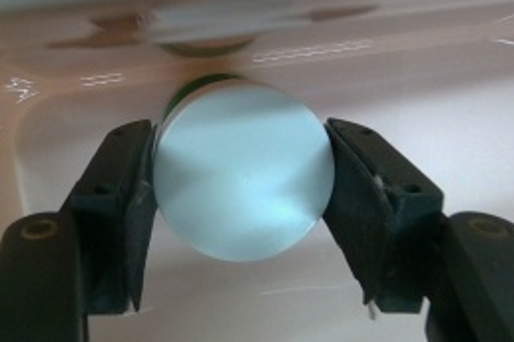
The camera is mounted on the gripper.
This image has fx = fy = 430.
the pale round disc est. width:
3.9 centimeters
